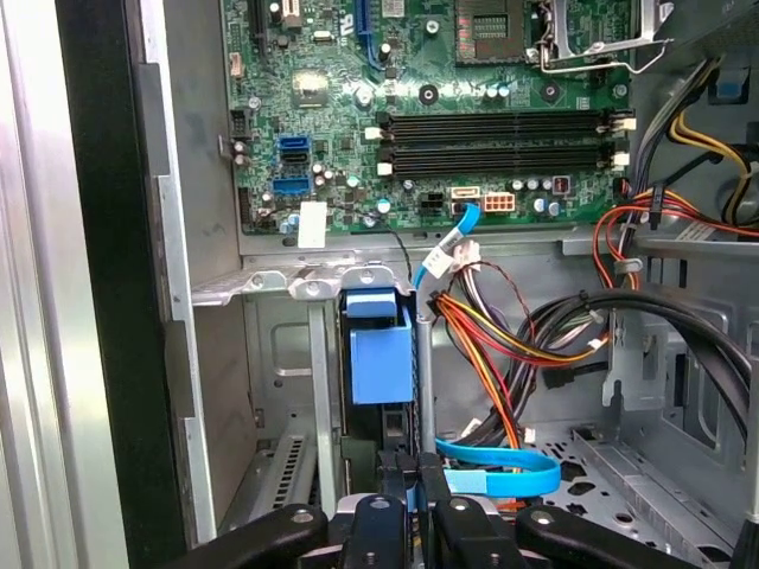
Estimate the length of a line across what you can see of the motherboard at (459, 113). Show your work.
True size: about 23.6 cm
Endpoints: (231, 117), (628, 111)
Apparent size = sqrt((628 - 231)^2 + (117 - 111)^2) = 397 px
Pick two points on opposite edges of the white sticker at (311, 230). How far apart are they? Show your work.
True size: about 2.4 cm
Endpoints: (311, 248), (313, 202)
Apparent size = sqrt((313 - 311)^2 + (248 - 202)^2) = 46 px
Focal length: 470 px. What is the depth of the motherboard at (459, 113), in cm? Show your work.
Distance = focal length * true size / apparent size = 470 * 23.6 / 397 = 27.9 cm
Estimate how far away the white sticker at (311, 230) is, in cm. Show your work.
Distance = focal length * true size / apparent size = 470 * 2.4 / 46 = 24.5 cm
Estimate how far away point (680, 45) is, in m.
0.254
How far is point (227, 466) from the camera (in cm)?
23.8
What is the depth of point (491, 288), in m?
0.312
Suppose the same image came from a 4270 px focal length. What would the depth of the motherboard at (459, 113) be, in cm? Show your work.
Distance = focal length * true size / apparent size = 4270 * 23.6 / 397 = 253.8 cm
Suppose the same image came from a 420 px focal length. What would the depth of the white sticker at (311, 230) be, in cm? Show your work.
Distance = focal length * true size / apparent size = 420 * 2.4 / 46 = 21.9 cm
